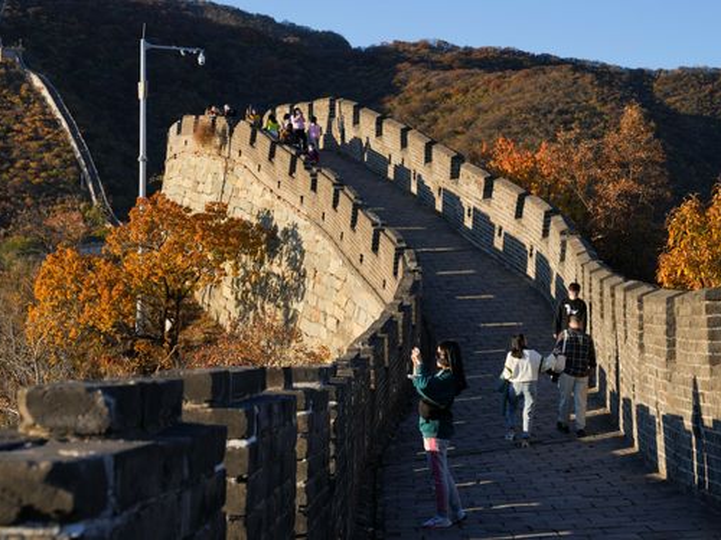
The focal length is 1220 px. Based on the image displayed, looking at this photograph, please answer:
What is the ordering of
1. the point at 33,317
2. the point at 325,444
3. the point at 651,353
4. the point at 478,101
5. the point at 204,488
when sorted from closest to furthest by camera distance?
the point at 204,488, the point at 325,444, the point at 651,353, the point at 33,317, the point at 478,101

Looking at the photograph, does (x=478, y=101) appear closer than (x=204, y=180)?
No

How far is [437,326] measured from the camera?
18.6 m

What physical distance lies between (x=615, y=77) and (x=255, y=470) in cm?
6976

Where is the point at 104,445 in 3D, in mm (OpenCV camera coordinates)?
(-561, 386, 2670)

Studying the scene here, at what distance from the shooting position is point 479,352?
17401 mm

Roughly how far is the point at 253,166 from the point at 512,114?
27321mm

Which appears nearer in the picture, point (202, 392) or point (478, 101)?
point (202, 392)

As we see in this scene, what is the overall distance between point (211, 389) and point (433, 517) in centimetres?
532

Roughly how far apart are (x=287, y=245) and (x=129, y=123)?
42.1 m

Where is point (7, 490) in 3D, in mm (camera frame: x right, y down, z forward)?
(-678, 424, 2340)

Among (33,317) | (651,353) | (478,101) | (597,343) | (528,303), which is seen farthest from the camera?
(478,101)

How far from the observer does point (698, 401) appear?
9.87 metres

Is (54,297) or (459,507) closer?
(459,507)

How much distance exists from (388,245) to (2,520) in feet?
61.9

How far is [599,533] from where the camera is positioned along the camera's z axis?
865cm

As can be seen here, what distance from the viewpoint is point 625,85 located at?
67.9m

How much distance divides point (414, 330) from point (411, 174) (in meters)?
11.2

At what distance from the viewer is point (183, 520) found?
3.29 meters

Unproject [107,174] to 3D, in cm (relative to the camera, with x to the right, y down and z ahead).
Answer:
(-1225, -461, 5896)

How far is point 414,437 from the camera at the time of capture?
46.2 ft

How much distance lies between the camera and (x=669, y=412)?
10.8 m

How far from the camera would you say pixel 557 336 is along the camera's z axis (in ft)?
46.2
